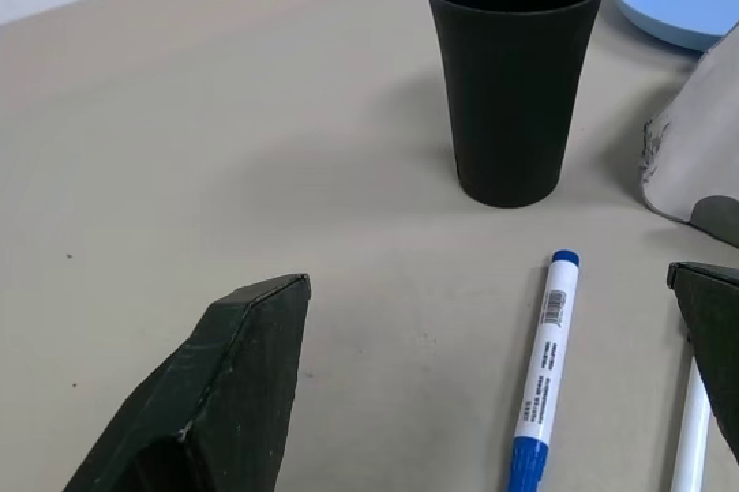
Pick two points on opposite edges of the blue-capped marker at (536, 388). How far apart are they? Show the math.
Real size ~ 1.2 cm
Edge pixels: (523, 386), (558, 393)
Size in pixels = sqrt((558 - 523)**2 + (393 - 386)**2) = 36 px
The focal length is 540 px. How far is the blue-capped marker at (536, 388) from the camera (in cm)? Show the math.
Depth = focal length * real size / size in pixels = 540 * 1.2 / 36 = 18.0 cm
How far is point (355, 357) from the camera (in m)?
0.213
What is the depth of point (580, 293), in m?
0.229
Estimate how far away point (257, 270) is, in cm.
24.3
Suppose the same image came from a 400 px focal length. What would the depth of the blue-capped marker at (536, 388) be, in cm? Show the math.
Depth = focal length * real size / size in pixels = 400 * 1.2 / 36 = 13.3 cm
